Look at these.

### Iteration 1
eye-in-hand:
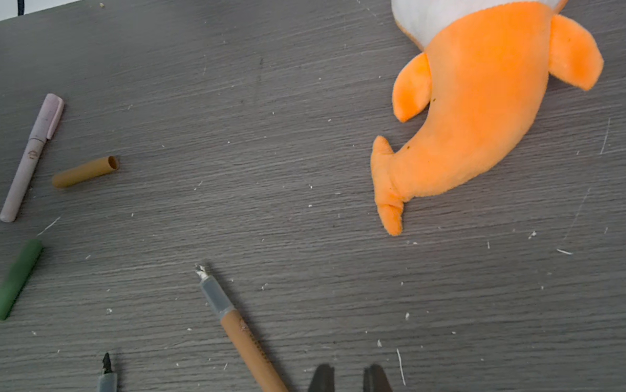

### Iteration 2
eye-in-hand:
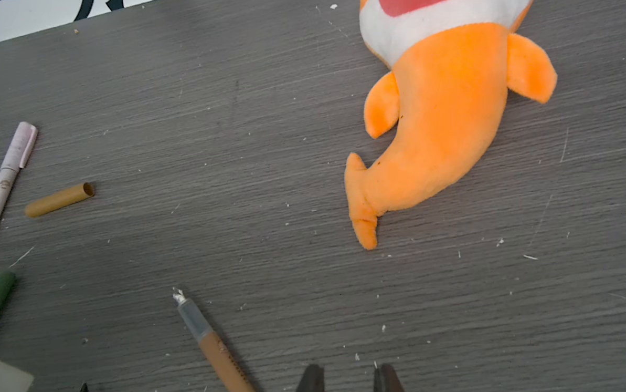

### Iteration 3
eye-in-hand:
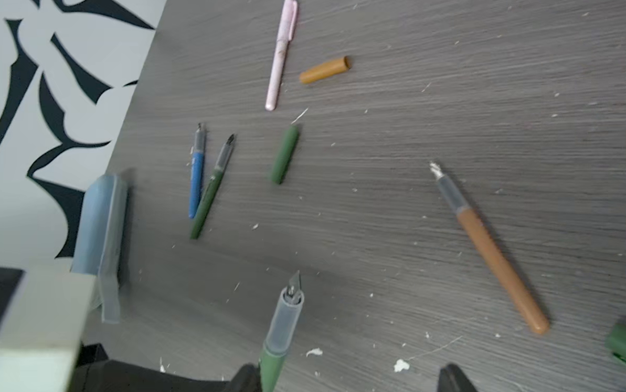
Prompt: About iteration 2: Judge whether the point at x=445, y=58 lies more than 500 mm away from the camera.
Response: No.

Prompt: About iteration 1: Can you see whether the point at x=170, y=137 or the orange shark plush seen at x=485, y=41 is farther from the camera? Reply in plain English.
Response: Comparing how far the point at x=170, y=137 and the orange shark plush seen at x=485, y=41 are from the camera, the farther is the point at x=170, y=137.

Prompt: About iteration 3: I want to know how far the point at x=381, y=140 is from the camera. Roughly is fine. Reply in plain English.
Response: The point at x=381, y=140 has a depth from the camera of 301 mm.

